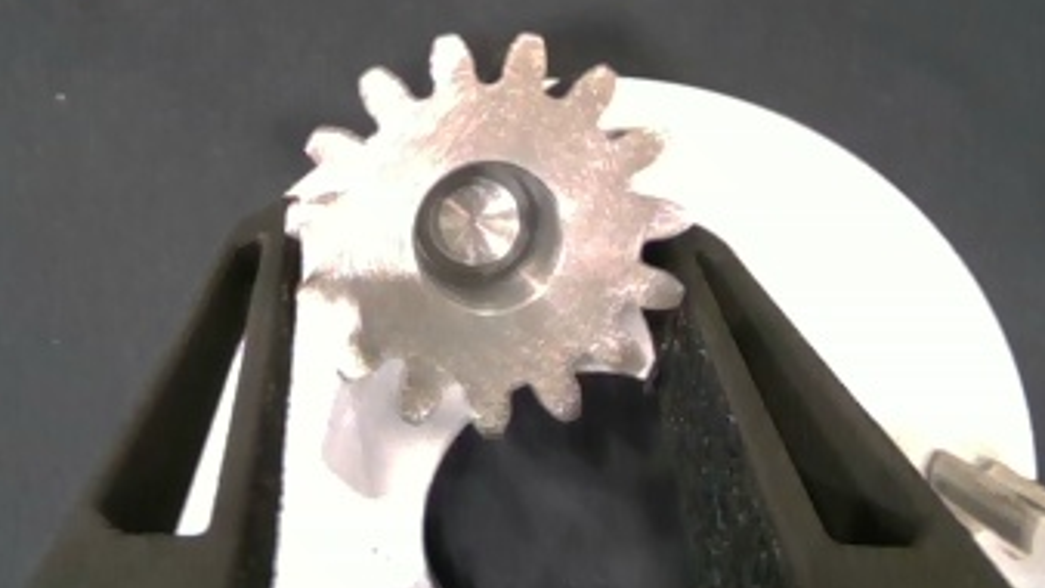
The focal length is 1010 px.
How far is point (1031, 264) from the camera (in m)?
0.160
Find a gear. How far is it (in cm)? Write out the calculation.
Location: (471, 218)
Edge pixels: (334, 306), (655, 160)
Apparent span = sqrt((655 - 334)^2 + (306 - 160)^2) = 353 px
True span: about 3.8 cm
Depth = focal length * true span / apparent span = 1010 * 3.8 / 353 = 10.9 cm
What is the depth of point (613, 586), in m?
0.165
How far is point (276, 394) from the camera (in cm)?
9.5
